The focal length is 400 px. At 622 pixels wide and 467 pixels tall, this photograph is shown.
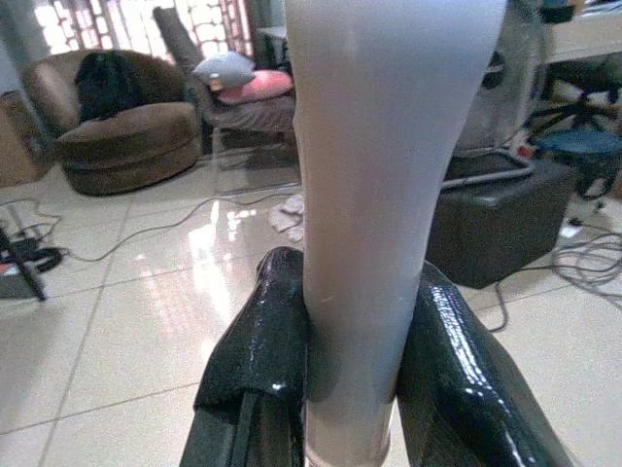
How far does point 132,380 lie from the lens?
1.006m

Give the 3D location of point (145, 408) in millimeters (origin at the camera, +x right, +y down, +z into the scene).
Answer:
(-405, 414, 939)

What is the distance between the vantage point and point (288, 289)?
0.227 feet

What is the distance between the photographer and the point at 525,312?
1.070 m

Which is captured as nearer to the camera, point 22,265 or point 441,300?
point 441,300

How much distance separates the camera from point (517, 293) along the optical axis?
1.134m

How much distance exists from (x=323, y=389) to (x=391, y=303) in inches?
0.93

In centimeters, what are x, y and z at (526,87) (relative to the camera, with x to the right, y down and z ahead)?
(56.4, -39.3, 105.0)

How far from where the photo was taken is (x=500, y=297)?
1130 mm

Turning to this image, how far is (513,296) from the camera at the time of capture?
3.689 ft

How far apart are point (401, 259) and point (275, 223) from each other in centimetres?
152.3

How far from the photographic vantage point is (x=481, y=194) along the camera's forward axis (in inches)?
41.38

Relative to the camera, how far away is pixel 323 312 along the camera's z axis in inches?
2.66

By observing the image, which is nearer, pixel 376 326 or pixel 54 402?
pixel 376 326

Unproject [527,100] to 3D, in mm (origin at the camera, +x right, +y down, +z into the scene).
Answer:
(578, -364, 1073)

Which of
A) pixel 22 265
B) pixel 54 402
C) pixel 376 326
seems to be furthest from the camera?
pixel 22 265

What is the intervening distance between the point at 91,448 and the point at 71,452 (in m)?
0.043

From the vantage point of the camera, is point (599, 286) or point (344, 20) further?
point (599, 286)

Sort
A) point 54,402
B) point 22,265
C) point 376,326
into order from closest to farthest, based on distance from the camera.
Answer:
point 376,326, point 54,402, point 22,265

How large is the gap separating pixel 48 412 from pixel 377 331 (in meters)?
1.180

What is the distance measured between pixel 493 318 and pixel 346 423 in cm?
110.2

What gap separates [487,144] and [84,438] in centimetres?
124.7

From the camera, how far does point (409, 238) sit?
0.061 meters
